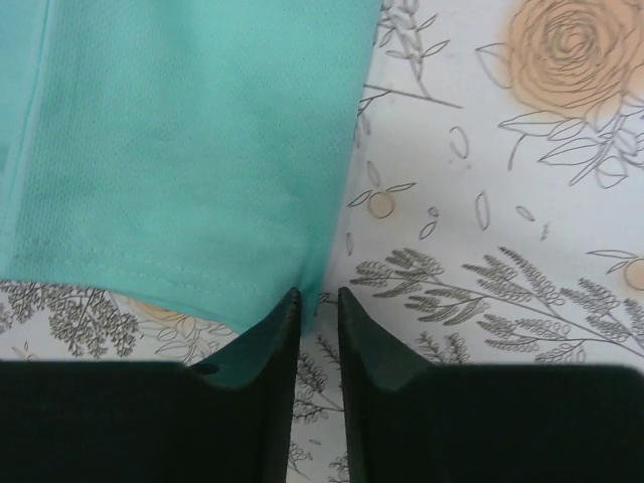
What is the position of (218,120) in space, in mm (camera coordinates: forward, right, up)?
(138, -36, 44)

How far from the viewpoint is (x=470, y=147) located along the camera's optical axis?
0.430ft

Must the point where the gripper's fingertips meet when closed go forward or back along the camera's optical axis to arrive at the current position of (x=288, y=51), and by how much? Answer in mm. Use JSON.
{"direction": "back", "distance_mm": 18}

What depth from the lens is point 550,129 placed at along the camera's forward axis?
0.12m

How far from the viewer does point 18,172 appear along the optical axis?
147mm

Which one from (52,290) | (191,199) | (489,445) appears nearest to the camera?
(489,445)

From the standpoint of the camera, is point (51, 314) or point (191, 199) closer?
point (191, 199)

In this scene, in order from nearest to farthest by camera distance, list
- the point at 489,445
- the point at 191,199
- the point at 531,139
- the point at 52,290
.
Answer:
1. the point at 489,445
2. the point at 531,139
3. the point at 191,199
4. the point at 52,290

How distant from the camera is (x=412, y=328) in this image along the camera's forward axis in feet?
0.49

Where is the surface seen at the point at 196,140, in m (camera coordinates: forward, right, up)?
(0.141, -0.045, 0.038)

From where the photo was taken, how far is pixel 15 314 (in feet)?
0.62

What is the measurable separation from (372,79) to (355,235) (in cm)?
5.4

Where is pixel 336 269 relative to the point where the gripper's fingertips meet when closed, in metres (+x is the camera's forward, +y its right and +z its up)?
(0.001, 0.007, 0.010)

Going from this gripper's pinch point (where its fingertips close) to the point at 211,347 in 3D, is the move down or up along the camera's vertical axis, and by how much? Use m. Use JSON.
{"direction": "down", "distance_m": 0.025}

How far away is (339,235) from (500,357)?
7.4 centimetres

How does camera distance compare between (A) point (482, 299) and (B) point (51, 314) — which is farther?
(B) point (51, 314)

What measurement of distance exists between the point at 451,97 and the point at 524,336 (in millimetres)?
88

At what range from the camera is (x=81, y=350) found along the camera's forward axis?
18.6 centimetres

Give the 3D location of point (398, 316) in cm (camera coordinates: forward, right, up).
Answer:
(14.9, 2.9, -2.7)

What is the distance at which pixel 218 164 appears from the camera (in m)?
0.14

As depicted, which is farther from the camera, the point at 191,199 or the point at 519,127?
the point at 191,199

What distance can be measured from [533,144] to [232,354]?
0.369ft

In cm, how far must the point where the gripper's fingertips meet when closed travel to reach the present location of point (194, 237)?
5.2

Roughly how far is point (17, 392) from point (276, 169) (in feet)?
0.38

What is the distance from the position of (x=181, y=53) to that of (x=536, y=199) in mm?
131

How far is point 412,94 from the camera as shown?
131 mm

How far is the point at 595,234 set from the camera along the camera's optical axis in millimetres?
129
